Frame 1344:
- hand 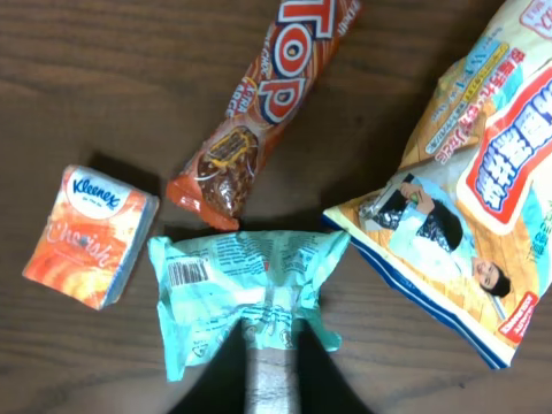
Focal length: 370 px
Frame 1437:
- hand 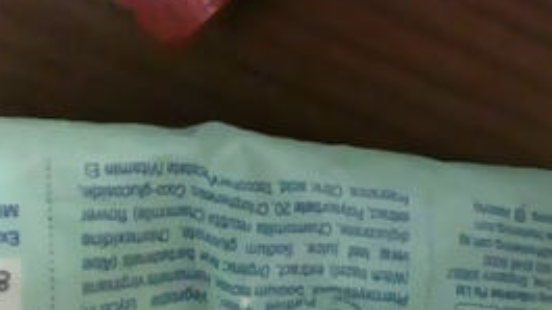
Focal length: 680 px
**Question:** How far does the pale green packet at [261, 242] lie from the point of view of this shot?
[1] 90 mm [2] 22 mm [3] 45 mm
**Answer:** [1] 90 mm

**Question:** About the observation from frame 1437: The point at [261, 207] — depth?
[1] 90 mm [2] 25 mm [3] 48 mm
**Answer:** [1] 90 mm

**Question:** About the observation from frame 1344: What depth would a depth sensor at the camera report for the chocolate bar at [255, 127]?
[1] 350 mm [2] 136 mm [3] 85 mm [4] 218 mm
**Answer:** [4] 218 mm

